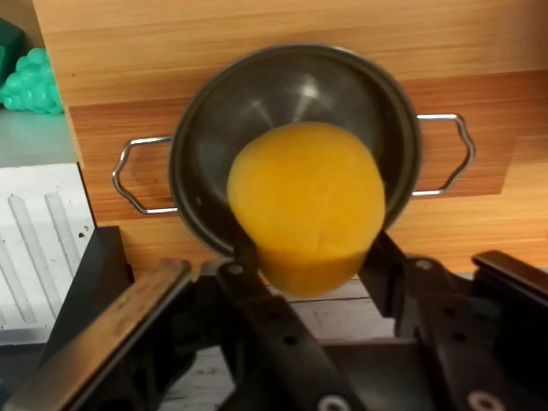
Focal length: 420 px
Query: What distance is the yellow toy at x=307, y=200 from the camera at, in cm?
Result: 14.3cm
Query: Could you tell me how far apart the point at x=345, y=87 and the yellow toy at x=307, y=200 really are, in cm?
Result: 5.6cm
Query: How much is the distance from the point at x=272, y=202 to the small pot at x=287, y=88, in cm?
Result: 5.8cm
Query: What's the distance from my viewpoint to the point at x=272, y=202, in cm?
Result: 14.5cm
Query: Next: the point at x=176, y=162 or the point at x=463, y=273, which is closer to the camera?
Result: The point at x=176, y=162
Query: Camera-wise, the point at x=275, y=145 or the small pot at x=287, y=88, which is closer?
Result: The point at x=275, y=145
